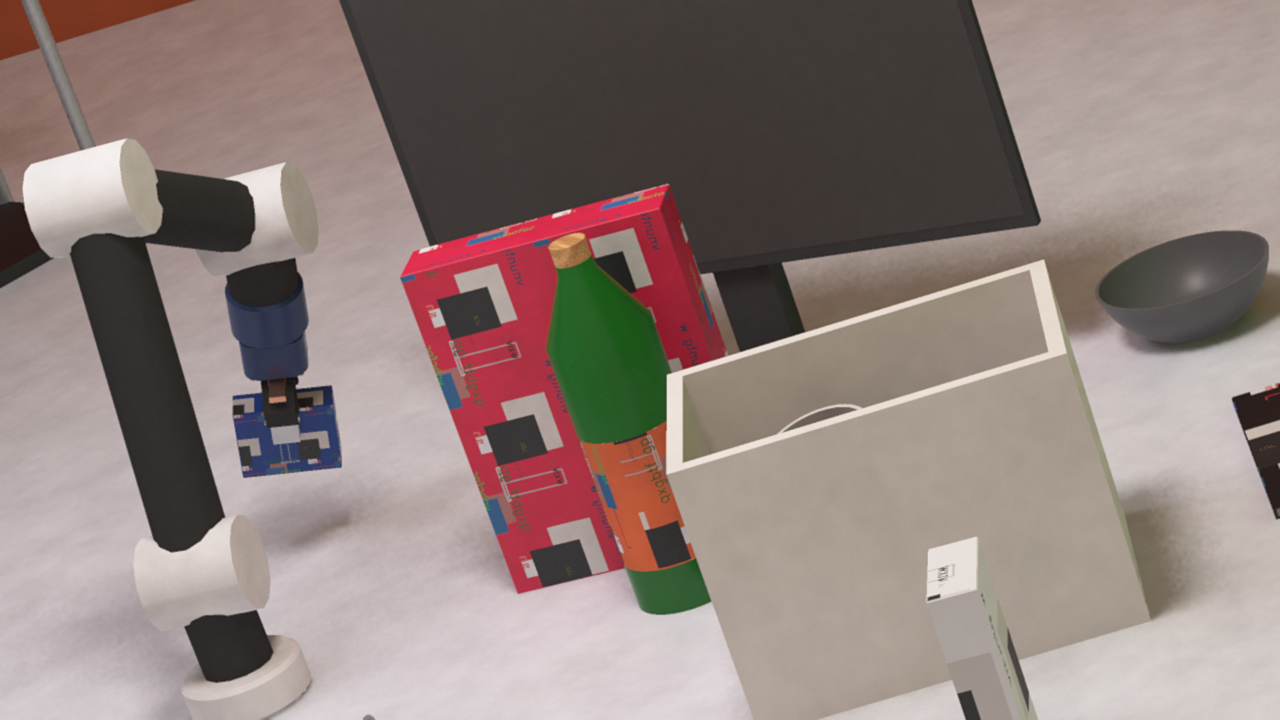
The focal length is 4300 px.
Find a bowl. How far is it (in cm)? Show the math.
Pixel: (1186, 285)
Opposite edges: (1109, 315), (1267, 262)
Size in pixels = √((1267 - 1109)² + (315 - 262)²) = 167 px
Actual size ≈ 13.8 cm
Depth = focal length · actual size / size in pixels = 4300 · 13.8 / 167 = 355.3 cm
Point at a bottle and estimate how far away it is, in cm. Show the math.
Pixel: (622, 424)
Opposite edges: (564, 236), (697, 607)
Size in pixels = √((697 - 564)² + (607 - 236)²) = 394 px
Actual size ≈ 31.9 cm
Depth = focal length · actual size / size in pixels = 4300 · 31.9 / 394 = 348.1 cm
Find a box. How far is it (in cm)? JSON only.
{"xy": [288, 455], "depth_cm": 377.1}
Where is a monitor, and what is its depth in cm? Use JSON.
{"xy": [704, 119], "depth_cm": 367.0}
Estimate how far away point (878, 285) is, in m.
3.965
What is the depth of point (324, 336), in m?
4.352
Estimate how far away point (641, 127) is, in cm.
370.0
